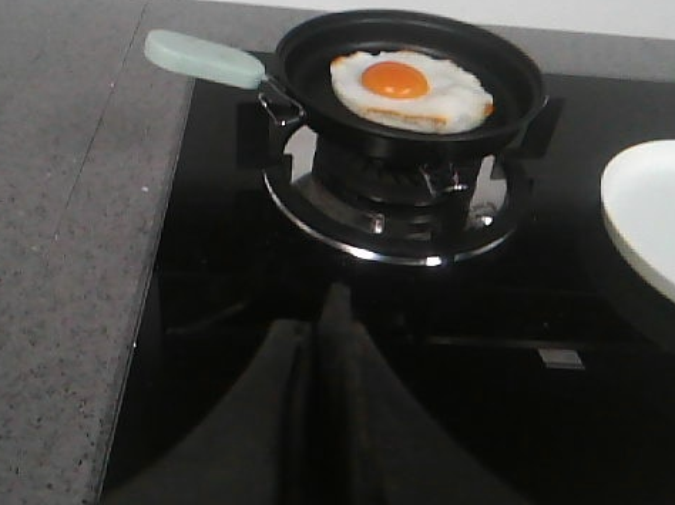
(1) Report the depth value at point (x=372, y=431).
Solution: 8 centimeters
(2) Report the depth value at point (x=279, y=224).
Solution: 43 centimeters
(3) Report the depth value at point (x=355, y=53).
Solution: 46 centimeters
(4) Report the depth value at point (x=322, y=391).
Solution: 11 centimeters
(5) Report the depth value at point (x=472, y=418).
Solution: 34 centimeters
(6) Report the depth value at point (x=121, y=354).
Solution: 35 centimeters
